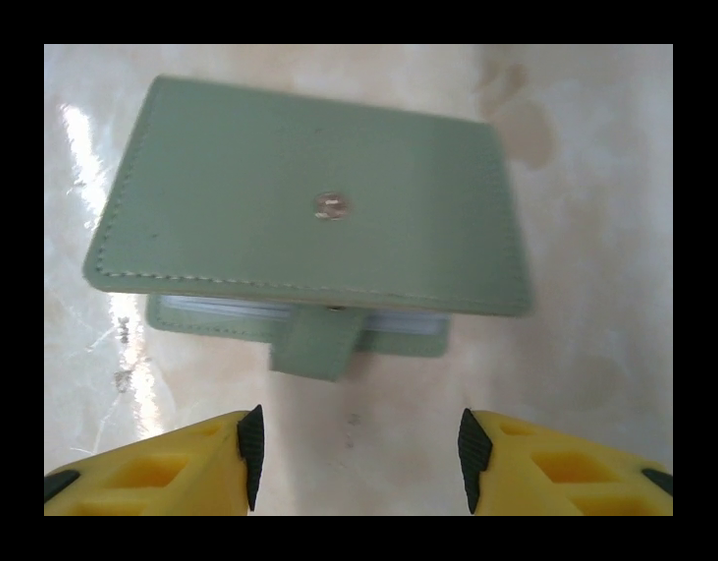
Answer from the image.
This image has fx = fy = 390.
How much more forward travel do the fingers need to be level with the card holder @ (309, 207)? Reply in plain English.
That'd be 0.026 metres.
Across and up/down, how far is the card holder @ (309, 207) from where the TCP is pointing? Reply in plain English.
Translate 0.013 metres to the left and 0.048 metres up.
